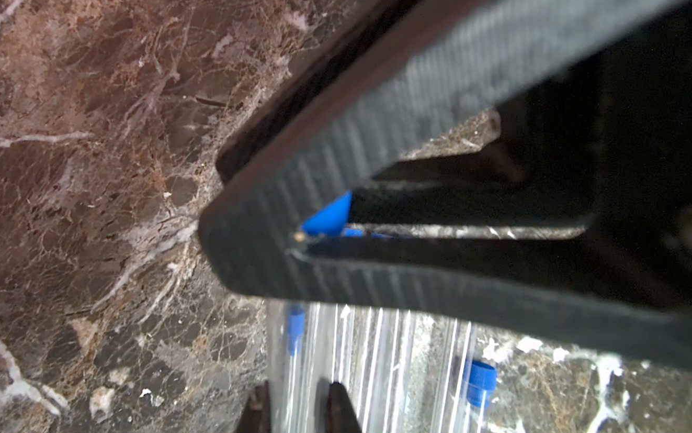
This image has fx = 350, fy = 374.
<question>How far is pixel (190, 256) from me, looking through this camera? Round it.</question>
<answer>18cm.</answer>
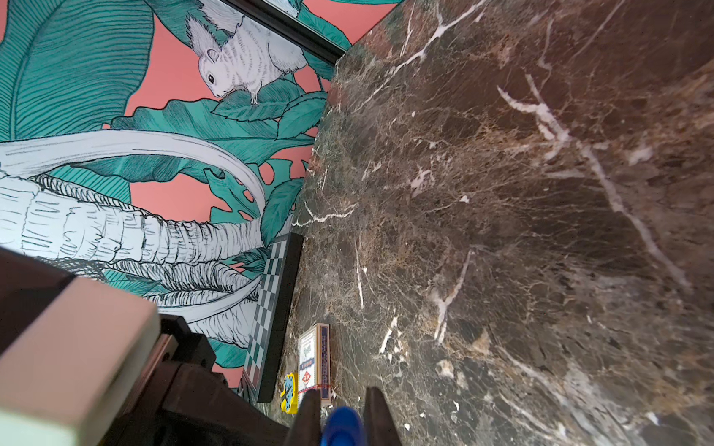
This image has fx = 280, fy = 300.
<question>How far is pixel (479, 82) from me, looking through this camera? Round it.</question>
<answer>25cm.</answer>
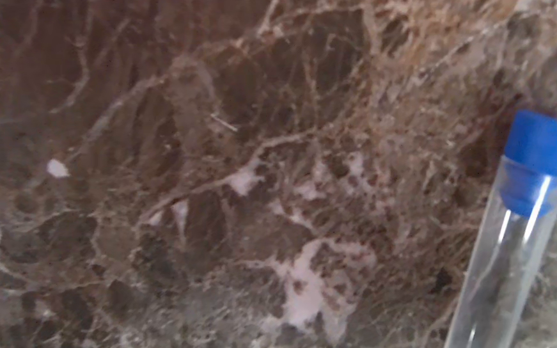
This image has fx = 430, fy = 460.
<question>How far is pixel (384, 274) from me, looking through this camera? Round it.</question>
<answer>11cm.</answer>
